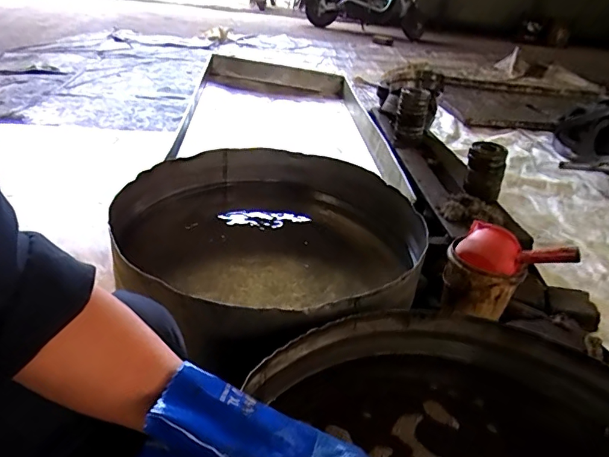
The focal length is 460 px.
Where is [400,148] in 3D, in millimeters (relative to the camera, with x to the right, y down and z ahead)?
(390, -326, 1892)

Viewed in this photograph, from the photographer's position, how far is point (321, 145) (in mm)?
2225

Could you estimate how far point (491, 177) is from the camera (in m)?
1.531

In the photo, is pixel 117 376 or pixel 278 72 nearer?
pixel 117 376

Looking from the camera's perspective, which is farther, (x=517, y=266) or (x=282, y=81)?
(x=282, y=81)

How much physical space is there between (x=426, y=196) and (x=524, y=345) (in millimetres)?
1003

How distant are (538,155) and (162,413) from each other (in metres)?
2.419

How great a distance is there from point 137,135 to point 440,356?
1858mm

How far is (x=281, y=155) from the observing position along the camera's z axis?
3.774 feet

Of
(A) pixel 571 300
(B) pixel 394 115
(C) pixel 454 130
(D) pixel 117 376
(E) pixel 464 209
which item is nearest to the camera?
(D) pixel 117 376

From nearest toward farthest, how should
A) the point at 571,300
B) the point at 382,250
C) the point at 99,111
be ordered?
the point at 382,250
the point at 571,300
the point at 99,111

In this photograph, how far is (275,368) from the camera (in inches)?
22.78

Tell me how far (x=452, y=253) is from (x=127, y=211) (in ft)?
2.507

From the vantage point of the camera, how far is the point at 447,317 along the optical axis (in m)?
0.664

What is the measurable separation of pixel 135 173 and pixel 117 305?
1.826 m

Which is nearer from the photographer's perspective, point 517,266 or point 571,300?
point 517,266

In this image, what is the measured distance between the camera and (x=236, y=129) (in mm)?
2332

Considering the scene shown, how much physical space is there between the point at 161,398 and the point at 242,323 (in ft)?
0.944

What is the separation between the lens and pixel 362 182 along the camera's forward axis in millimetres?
1104

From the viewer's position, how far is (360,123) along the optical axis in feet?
6.773

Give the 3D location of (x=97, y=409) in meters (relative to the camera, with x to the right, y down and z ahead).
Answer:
(-0.161, 0.140, 0.357)

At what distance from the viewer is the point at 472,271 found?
108.6 cm

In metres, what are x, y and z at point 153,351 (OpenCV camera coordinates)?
(-0.125, 0.101, 0.379)
